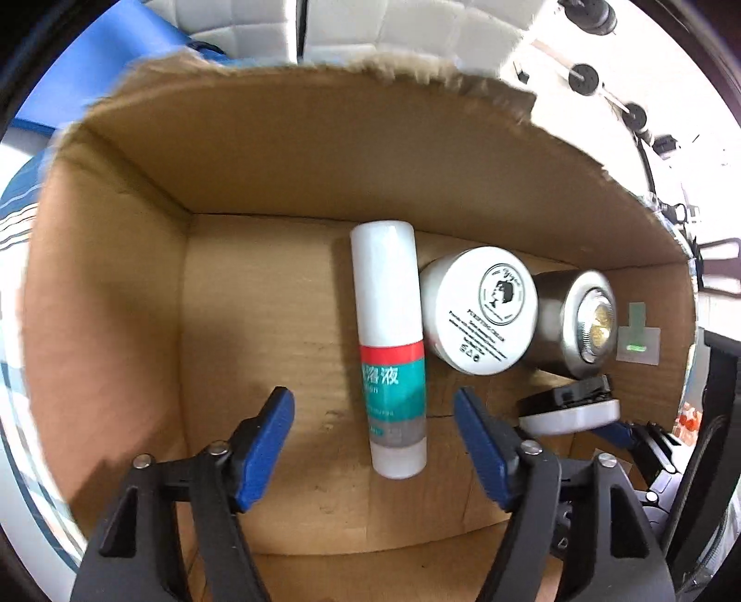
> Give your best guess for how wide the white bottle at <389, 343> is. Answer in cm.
Approximately 3.1 cm.
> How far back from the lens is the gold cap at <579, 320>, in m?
Approximately 0.126 m.
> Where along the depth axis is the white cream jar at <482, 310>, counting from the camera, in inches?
Approximately 5.2 in.
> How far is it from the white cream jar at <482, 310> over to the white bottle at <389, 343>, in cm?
Approximately 4.8 cm.
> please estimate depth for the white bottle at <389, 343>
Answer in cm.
Approximately 13.1 cm.
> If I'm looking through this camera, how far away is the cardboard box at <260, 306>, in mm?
Approximately 150 mm.
